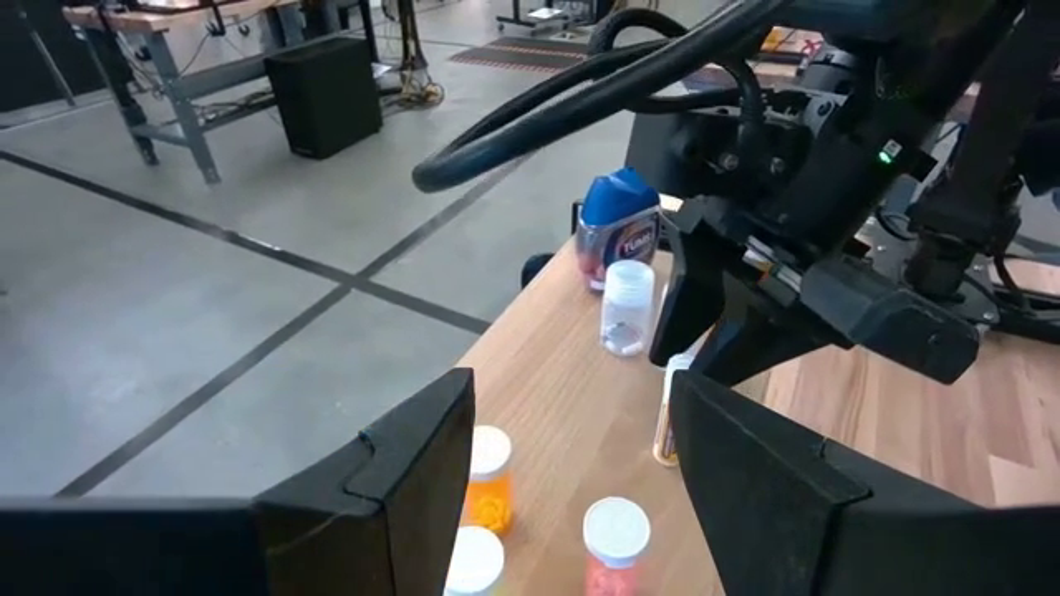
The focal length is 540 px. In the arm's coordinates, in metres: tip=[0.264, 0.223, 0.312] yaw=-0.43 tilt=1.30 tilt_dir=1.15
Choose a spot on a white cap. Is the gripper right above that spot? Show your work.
White cap: pixel (616, 527)
Going straight down, the gripper lands: below the image
Gap right in the image ≈ 0.018 m
Gap up in the image ≈ 0.042 m
Image right, in the arm's axes = (cos(yaw), sin(yaw)) = (cos(-0.43), sin(-0.43)) = (0.909, -0.417)
Image up, in the arm's axes = (-sin(yaw), cos(yaw)) = (0.417, 0.909)
Move = gap right × image right + gap up × image up = 0.018 × (0.909, -0.417) + 0.042 × (0.417, 0.909) = (0.034, 0.031) m
New position = tip + move = (0.264, 0.223) + (0.034, 0.031) = (0.298, 0.254) m
Length of the move = √(0.034² + 0.031²) = 0.046 m
Lined up (within 0.02 m)? 0.046 ≥ 0.02, so no
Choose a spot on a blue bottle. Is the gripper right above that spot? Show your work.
Blue bottle: pixel (616, 237)
Going straight down, the gripper lands: below the image
Gap right in the image ≈ 0.046 m
Gap up in the image ≈ 0.277 m
Image right, in the arm's axes = (cos(yaw), sin(yaw)) = (cos(-0.43), sin(-0.43)) = (0.909, -0.417)
Image up, in the arm's axes = (-sin(yaw), cos(yaw)) = (0.417, 0.909)
Move = gap right × image right + gap up × image up = 0.046 × (0.909, -0.417) + 0.277 × (0.417, 0.909) = (0.157, 0.233) m
New position = tip + move = (0.264, 0.223) + (0.157, 0.233) = (0.421, 0.456) m
Length of the move = √(0.157² + 0.233²) = 0.281 m
Lined up (within 0.02 m)? 0.281 ≥ 0.02, so no
